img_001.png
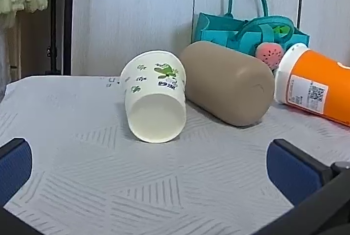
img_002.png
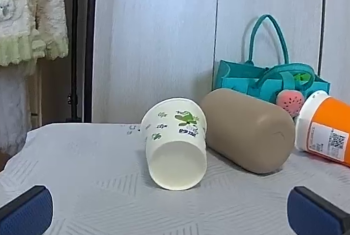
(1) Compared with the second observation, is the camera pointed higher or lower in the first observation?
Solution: Lower.
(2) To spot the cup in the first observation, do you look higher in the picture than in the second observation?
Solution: Yes.
